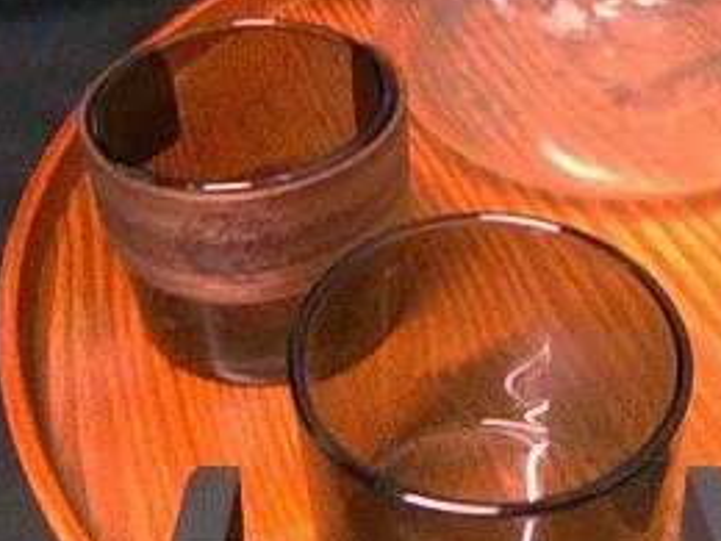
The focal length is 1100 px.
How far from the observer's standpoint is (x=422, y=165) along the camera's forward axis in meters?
0.314

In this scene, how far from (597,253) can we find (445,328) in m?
0.038

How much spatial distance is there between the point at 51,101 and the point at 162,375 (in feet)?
0.451

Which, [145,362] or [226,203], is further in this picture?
[145,362]

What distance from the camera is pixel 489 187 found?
30.4cm

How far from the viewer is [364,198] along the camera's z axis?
0.746ft

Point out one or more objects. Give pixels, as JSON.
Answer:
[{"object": "glass", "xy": [489, 409]}]

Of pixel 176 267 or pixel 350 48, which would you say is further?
pixel 350 48

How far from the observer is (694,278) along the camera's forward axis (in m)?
0.273

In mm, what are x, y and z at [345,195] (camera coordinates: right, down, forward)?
(-3, -16, 223)

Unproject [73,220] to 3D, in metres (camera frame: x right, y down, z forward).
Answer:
(-0.077, -0.014, 0.299)

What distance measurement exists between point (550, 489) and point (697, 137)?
3.82 inches

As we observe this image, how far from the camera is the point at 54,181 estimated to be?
298 millimetres

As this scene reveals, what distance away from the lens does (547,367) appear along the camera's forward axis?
0.220 m

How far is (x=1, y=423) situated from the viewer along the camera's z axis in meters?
0.259

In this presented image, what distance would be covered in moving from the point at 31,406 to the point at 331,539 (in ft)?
0.283

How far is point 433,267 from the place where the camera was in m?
0.208
